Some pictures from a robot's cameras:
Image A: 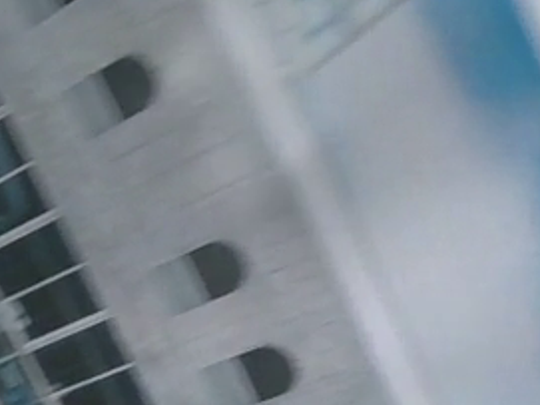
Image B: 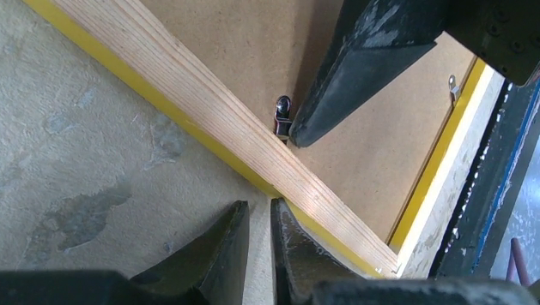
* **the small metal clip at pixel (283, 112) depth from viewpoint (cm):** 14.5
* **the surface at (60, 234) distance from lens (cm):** 11.0
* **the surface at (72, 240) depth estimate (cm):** 11.3
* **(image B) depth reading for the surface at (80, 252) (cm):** 11.5
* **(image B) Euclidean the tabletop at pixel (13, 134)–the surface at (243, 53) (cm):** 7.3
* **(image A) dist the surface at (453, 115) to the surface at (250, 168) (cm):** 5.8
